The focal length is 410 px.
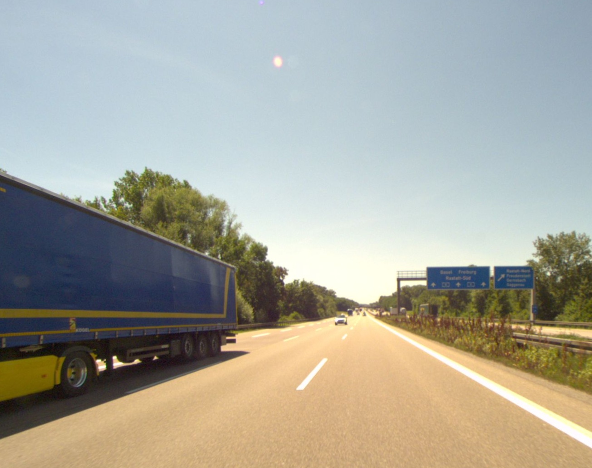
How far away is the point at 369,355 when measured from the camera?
14996mm

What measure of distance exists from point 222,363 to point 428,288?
168 feet

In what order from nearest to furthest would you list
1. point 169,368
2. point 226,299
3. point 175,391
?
1. point 175,391
2. point 169,368
3. point 226,299

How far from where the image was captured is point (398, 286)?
203 feet

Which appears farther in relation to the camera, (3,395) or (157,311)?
(157,311)

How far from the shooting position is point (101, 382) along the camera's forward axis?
9.70 metres

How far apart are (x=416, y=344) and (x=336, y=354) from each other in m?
5.02

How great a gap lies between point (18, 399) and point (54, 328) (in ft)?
4.85

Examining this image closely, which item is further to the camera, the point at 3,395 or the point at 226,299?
the point at 226,299

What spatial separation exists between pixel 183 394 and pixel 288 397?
2601 millimetres

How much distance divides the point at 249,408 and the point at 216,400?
1.27m

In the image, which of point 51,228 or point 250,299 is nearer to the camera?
point 51,228

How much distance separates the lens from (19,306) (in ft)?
25.8

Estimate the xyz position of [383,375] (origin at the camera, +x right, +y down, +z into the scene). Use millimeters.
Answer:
(2346, 3684, 10229)

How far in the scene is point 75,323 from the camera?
30.0 ft

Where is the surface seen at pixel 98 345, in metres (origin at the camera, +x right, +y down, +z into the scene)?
(-4.31, 2.53, 9.58)

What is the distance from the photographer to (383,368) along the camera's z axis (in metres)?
11.6

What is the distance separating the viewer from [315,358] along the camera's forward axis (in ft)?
50.2

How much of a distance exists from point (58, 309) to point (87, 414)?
222 cm

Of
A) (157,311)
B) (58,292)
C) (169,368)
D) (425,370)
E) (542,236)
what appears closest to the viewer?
(58,292)

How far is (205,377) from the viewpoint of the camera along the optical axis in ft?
38.2

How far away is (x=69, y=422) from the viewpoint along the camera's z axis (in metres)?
7.12

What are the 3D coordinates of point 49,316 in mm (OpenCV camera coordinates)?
(-4643, 1645, 8513)
